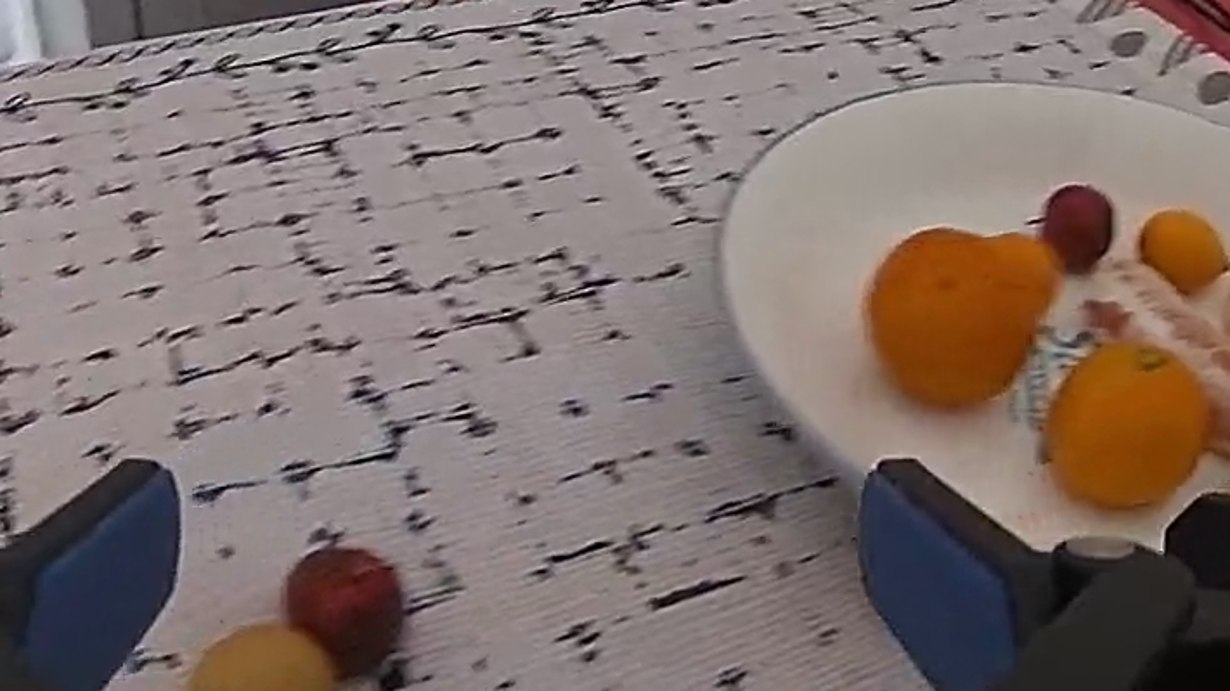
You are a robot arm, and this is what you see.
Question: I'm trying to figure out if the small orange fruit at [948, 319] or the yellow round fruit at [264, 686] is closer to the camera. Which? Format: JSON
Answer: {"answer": "yellow round fruit"}

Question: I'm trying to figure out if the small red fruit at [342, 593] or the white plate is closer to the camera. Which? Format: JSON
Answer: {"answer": "small red fruit"}

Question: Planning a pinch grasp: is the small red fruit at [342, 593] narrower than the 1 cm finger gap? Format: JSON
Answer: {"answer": false}

